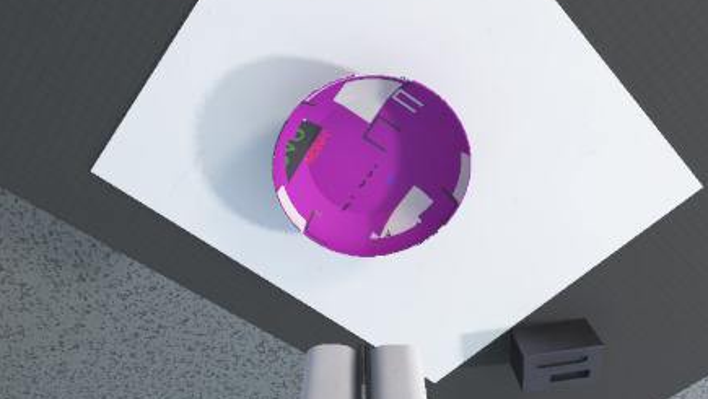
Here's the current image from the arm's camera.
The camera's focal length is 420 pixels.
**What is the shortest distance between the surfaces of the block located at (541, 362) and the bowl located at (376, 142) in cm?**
16.4 centimeters

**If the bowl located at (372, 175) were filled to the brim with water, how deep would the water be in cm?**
2.8 centimeters

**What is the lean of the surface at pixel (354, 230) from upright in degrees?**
47°

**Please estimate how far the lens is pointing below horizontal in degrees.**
63°

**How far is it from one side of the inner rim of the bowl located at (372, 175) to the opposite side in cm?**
13.4 centimeters

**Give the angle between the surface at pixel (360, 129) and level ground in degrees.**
0°

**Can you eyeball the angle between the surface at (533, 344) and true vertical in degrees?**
0°

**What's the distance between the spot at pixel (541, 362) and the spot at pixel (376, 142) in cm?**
26.2 centimeters

